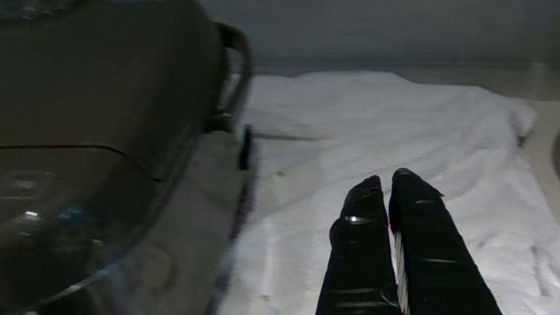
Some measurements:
Q1. the depth at the spot at pixel column 108, row 116, in millimeters?
A1. The depth is 324 millimeters.

Q2. Let me check the distance from the spot at pixel column 336, row 180 to the spot at pixel column 40, row 266. In millimeters, please.
A2. Somewhere around 324 millimeters.

Q3. Is the spot at pixel column 336, row 180 nearer the camera than the spot at pixel column 40, row 266 is?
A3. no

Q4. For this image, determine the depth of the spot at pixel column 170, row 54. In millimeters, please.
A4. That's 385 millimeters.

